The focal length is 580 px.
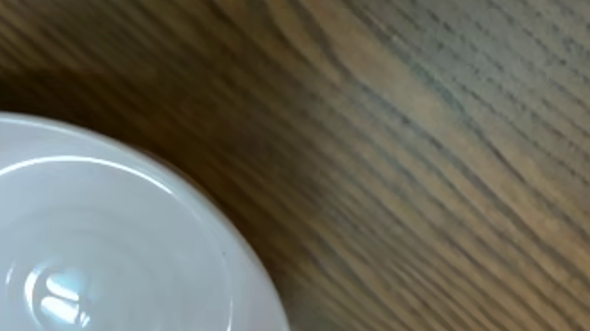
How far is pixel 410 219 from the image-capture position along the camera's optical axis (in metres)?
0.17

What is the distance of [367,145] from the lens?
0.16 m

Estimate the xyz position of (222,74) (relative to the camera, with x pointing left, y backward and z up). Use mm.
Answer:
(19, -156, 24)

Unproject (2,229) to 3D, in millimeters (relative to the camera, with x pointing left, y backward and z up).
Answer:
(78, -157, -17)

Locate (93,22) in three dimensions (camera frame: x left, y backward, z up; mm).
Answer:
(51, -153, 36)

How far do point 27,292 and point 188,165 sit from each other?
2.26 inches

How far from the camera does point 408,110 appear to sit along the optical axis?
159 mm

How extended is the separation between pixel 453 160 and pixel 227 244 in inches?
2.63

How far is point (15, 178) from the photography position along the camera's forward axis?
153mm

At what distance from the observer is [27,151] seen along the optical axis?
150 mm

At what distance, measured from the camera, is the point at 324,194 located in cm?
16.4

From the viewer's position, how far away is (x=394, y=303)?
0.17m

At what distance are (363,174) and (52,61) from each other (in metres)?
0.09

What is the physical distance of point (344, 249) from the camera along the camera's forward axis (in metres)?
0.17

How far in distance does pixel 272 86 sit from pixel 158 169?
3.7 cm

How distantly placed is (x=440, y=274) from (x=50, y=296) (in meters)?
0.11

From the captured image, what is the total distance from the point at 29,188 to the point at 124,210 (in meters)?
0.03

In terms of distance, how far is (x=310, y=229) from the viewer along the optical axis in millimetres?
166
